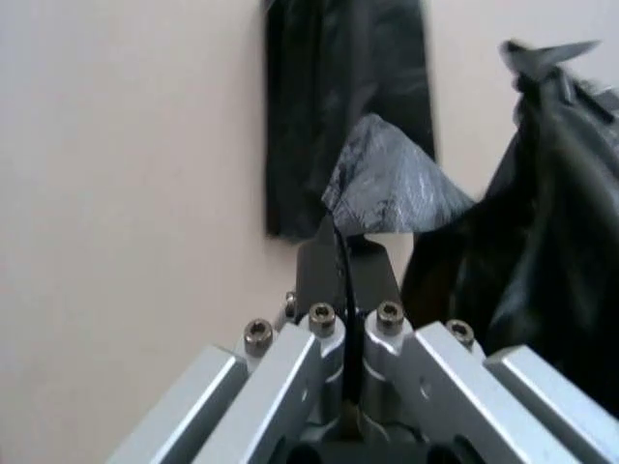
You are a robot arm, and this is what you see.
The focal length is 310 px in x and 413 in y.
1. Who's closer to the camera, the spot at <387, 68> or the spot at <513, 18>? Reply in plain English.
Comparing how far the spot at <387, 68> and the spot at <513, 18> are from the camera, the nearer is the spot at <387, 68>.
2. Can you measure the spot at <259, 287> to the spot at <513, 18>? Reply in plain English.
Going straight from the spot at <259, 287> to the spot at <513, 18> covers 74.6 centimetres.
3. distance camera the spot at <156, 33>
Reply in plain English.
From the lens, the spot at <156, 33> is about 46.8 centimetres away.
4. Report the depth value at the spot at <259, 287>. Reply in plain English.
In this image, the depth of the spot at <259, 287> is roughly 56.9 centimetres.
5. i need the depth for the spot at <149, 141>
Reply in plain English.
The spot at <149, 141> has a depth from the camera of 47.9 centimetres.
